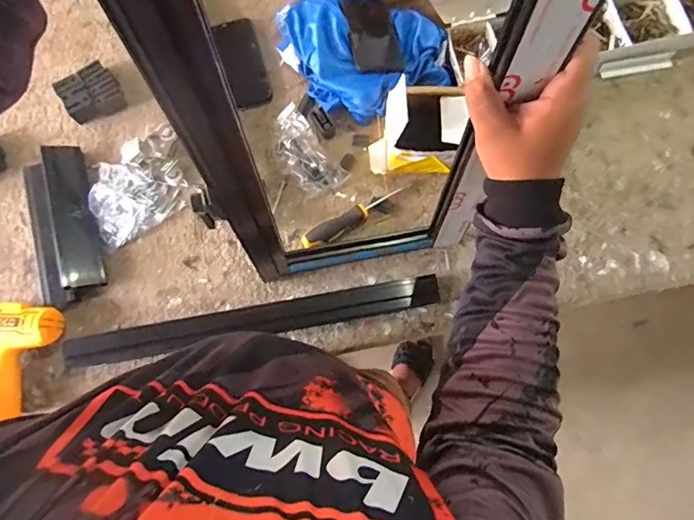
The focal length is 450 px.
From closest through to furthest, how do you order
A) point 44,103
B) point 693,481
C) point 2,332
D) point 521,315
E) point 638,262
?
1. point 521,315
2. point 2,332
3. point 638,262
4. point 44,103
5. point 693,481

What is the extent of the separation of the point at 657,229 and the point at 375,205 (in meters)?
0.44

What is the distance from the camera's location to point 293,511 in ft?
0.81

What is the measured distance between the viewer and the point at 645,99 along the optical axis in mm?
757

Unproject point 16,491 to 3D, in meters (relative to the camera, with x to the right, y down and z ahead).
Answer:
(-0.138, 0.096, 0.189)

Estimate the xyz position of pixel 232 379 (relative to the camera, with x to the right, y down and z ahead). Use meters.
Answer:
(-0.090, 0.094, 0.357)

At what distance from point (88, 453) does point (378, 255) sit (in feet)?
1.71

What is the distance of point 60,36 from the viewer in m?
0.81

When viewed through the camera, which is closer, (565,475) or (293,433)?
(293,433)

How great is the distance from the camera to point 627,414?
4.731ft

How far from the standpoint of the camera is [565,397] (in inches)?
59.58

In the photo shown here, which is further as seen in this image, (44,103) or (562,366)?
(562,366)

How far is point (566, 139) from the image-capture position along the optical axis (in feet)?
1.13

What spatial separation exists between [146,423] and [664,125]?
86.6 centimetres

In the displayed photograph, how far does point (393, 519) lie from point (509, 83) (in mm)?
299

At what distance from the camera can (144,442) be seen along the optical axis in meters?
0.25

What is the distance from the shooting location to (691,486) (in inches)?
54.46

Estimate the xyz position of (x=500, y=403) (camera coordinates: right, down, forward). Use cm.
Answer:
(12.6, 11.7, 37.2)

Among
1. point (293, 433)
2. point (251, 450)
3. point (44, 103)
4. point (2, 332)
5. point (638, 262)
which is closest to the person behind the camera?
point (251, 450)

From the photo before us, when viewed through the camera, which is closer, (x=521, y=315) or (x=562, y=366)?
(x=521, y=315)

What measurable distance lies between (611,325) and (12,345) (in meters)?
1.56

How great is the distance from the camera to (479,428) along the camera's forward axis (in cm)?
38.1

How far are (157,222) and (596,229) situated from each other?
0.69 m
